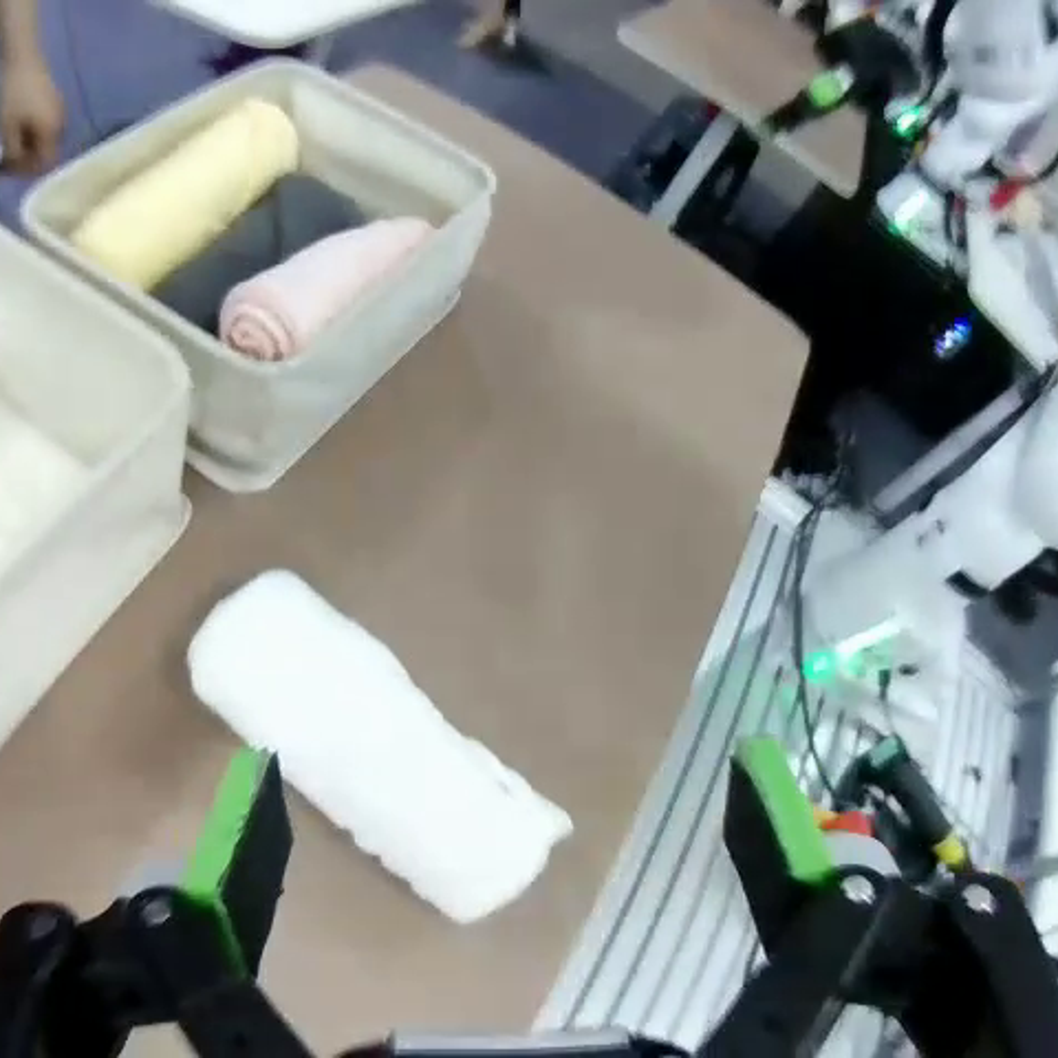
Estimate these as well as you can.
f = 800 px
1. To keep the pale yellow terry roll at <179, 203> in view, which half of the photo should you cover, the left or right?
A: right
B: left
A
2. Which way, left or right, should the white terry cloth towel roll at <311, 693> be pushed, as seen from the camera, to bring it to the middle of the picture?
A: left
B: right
B
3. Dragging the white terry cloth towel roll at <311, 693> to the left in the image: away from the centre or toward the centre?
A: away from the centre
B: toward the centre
A
